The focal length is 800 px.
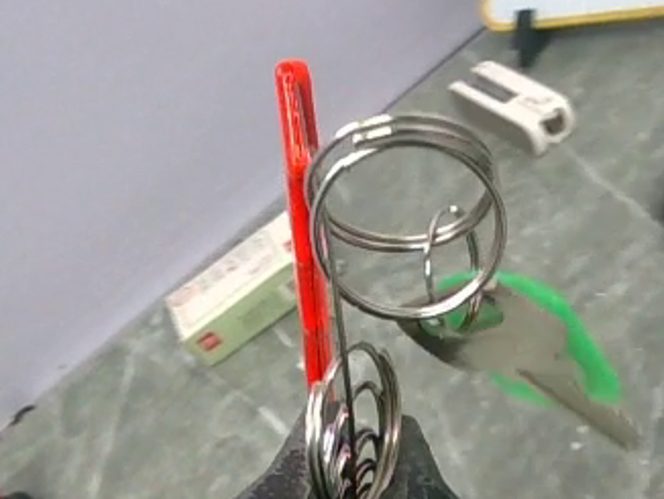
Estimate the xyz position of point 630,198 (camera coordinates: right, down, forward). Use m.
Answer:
(0.182, -0.031, 0.479)

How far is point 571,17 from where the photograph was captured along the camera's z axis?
1.932 feet

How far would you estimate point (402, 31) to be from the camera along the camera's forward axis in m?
0.69

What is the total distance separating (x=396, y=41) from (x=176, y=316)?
306 mm

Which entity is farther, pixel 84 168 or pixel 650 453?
pixel 84 168

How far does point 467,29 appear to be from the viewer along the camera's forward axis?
722 millimetres

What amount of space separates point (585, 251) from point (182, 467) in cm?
28.2

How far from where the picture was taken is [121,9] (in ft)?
1.89

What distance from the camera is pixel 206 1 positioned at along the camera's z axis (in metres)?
0.60

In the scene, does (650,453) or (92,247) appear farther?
(92,247)

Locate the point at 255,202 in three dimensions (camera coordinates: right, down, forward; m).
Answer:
(-0.063, -0.038, 0.686)

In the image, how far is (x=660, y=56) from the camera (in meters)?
0.56

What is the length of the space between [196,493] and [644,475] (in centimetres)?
26.4

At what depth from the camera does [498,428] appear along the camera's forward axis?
410 mm

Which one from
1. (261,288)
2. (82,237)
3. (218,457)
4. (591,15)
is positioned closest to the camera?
(218,457)

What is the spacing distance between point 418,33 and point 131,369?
36.6 centimetres

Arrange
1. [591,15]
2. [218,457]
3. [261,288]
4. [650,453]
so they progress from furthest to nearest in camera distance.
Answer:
[591,15]
[261,288]
[218,457]
[650,453]

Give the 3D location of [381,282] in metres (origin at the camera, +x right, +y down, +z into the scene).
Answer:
(0.034, 0.022, 0.533)

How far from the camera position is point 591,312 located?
433 millimetres

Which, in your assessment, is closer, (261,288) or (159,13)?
(261,288)

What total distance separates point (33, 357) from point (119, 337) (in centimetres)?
7.0

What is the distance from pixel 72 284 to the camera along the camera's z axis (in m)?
0.63

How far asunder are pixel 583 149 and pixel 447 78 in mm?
172
